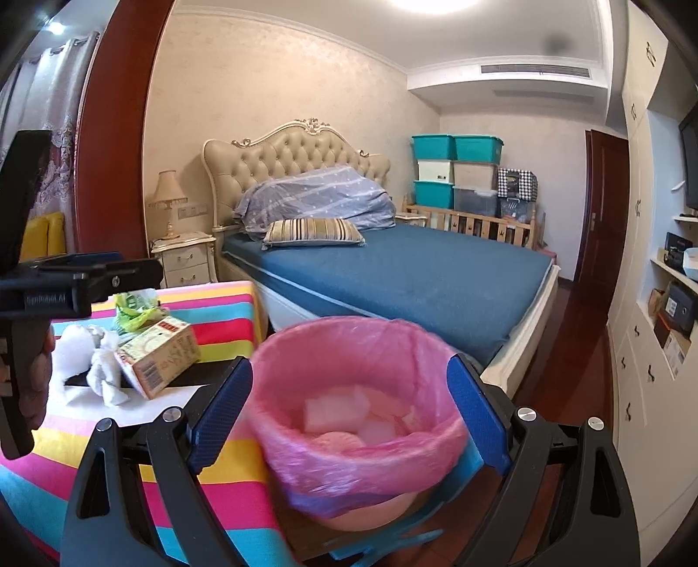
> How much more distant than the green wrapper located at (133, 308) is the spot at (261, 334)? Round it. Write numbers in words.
Sixteen centimetres.
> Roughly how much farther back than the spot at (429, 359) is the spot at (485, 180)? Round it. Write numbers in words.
Two hundred thirty centimetres.
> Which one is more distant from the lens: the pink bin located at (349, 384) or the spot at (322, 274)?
The spot at (322, 274).
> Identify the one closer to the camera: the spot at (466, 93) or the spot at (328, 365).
The spot at (328, 365).
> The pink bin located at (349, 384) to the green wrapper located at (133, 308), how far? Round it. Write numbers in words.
Thirty-three centimetres.
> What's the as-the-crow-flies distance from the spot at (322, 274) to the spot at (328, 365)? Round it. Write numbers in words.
Seventy centimetres.
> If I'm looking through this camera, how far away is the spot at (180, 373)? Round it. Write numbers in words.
Twenty-six centimetres.
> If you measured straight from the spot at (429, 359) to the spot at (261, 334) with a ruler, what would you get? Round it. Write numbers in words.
Twenty-eight centimetres.
